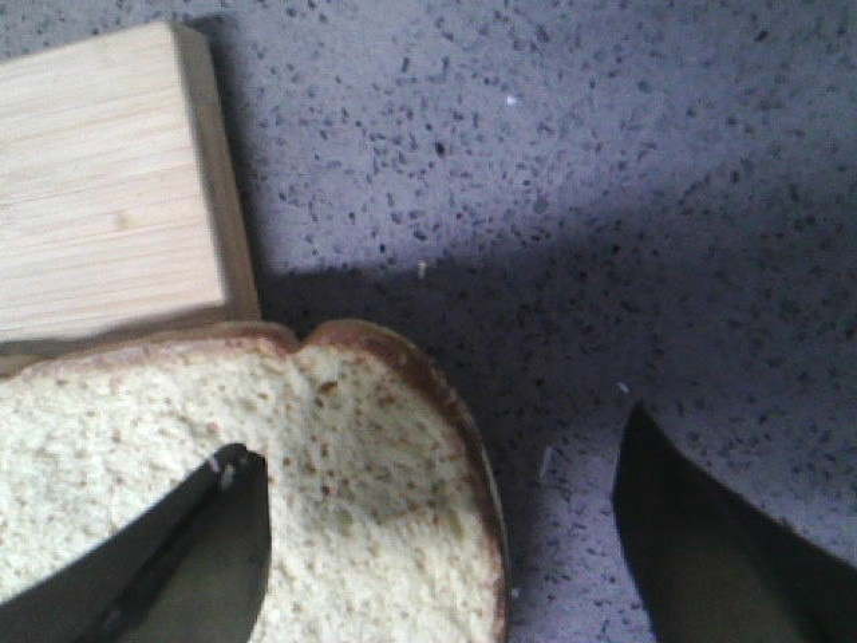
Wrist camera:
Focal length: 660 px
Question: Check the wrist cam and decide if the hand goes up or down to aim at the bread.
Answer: down

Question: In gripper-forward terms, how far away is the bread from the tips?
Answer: ~1.7 cm

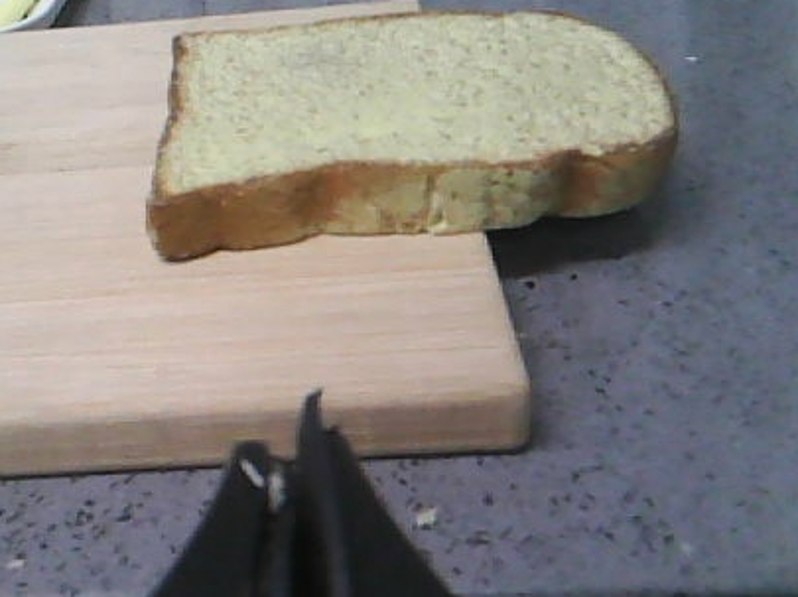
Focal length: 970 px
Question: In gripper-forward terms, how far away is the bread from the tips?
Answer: ~16.2 cm

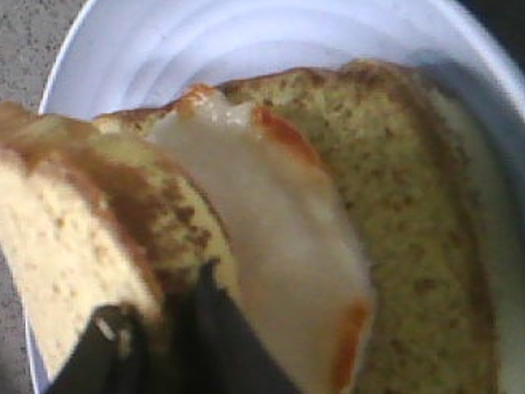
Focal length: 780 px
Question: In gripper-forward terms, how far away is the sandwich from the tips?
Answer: ~6.2 cm

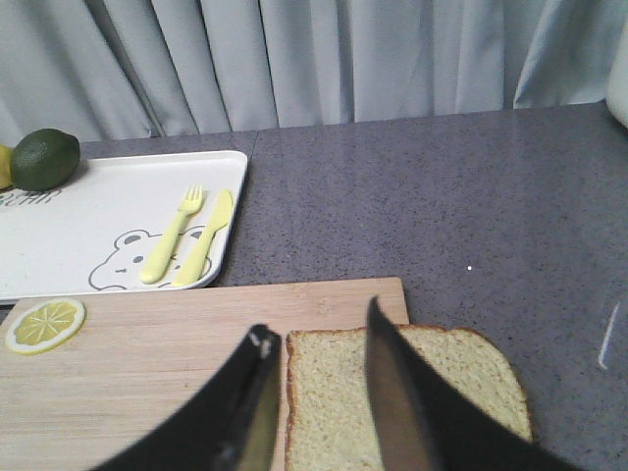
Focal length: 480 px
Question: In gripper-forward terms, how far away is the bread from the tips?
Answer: ~12.1 cm

